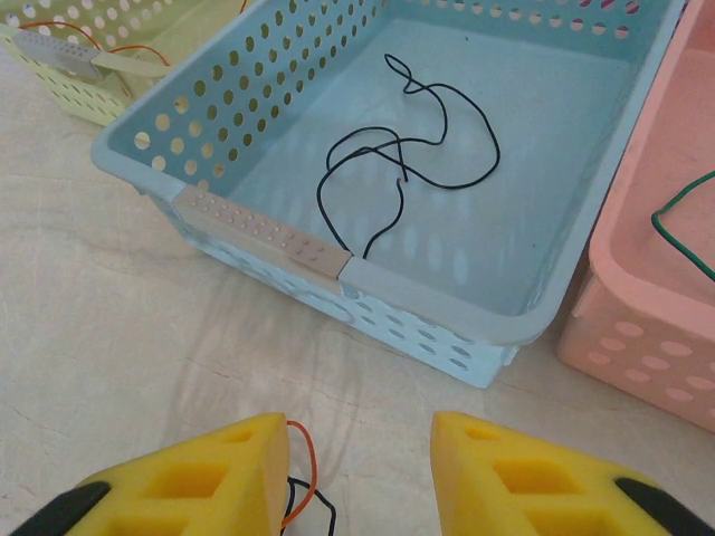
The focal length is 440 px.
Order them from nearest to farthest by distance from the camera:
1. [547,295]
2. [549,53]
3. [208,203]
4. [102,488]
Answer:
[102,488]
[547,295]
[208,203]
[549,53]

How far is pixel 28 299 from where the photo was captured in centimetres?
26.4

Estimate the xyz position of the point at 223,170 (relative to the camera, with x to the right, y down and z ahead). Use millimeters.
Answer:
(-80, -62, 273)

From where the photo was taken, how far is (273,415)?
8.7 cm

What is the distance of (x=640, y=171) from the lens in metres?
0.252

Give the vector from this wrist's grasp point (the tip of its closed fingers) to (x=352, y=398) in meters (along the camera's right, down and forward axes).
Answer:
(-0.001, 0.025, 0.113)

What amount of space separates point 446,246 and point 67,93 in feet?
1.009

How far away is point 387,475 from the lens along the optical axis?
0.186m

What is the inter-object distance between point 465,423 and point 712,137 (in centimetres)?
28.2

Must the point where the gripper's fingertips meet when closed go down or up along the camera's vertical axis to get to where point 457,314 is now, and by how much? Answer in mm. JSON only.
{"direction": "up", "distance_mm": 22}

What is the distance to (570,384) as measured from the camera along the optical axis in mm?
196

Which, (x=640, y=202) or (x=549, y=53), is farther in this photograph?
(x=549, y=53)

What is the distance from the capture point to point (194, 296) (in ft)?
0.819

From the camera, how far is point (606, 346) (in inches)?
6.61

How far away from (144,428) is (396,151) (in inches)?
8.50

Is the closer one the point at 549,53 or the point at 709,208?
the point at 709,208

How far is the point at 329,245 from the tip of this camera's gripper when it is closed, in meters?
0.074

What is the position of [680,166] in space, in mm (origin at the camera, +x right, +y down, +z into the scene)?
(189, -59, 250)

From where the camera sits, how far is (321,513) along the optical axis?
18.1 centimetres

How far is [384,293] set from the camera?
5.50 inches

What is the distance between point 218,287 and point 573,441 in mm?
193

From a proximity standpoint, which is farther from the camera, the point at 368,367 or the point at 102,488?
the point at 368,367

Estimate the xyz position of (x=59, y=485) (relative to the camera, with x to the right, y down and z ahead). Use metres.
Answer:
(-0.135, 0.100, 0.201)

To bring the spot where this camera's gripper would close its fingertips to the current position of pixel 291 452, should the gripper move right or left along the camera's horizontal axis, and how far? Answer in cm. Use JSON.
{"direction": "left", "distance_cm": 2.9}

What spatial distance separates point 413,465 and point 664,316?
0.113 meters

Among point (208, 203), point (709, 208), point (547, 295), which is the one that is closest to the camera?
point (547, 295)

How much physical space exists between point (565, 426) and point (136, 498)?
18.0 cm
